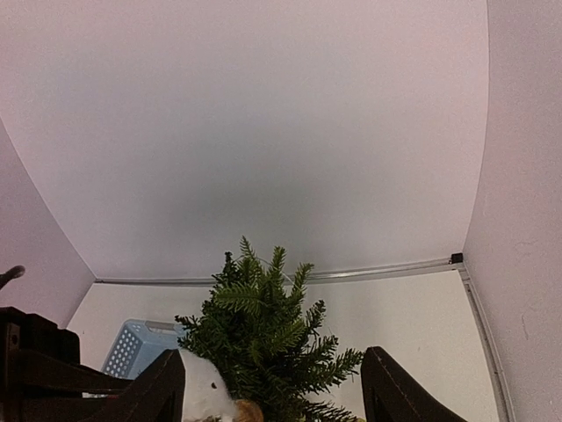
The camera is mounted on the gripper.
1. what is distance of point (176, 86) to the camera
0.516 m
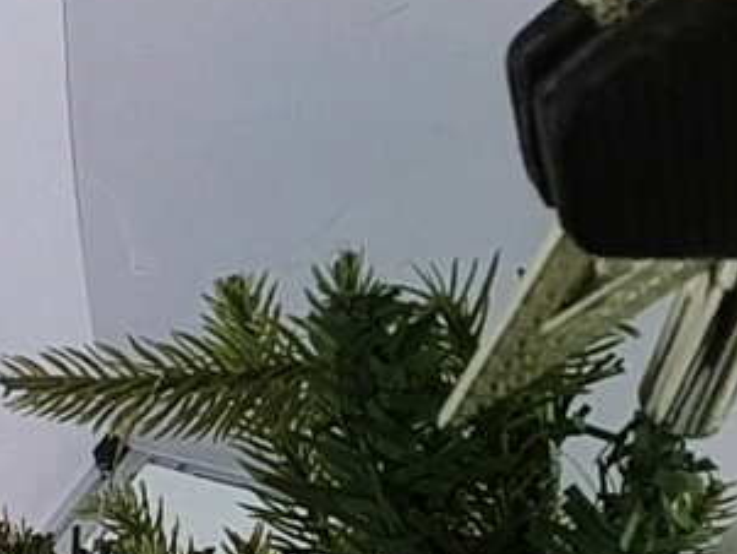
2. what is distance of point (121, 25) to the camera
0.559 m
